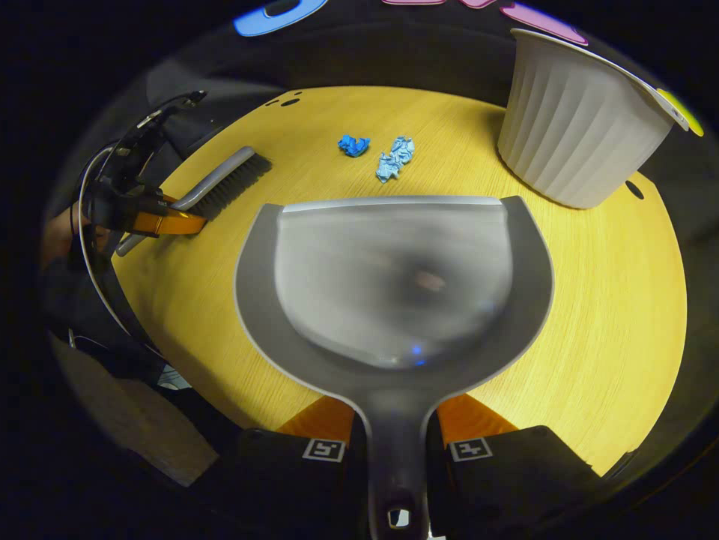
Is the spot at pixel [515, 193] nearer than 200 millimetres to the camera or not? True or false?
False
Is the spot at pixel [249, 313] nearer than 100 millimetres to the camera or not? True or false?
False
Is the spot at pixel [323, 412] nearer than 49 millimetres to the camera or not? True or false?
False
Is the spot at pixel [335, 449] nearer than 110 millimetres to the camera or not? True or false?
True
Is the spot at pixel [475, 403] nearer than 200 millimetres to the camera or not? True or false?
True
Is the spot at pixel [201, 377] nearer than 150 millimetres to the camera or not? True or false?
False
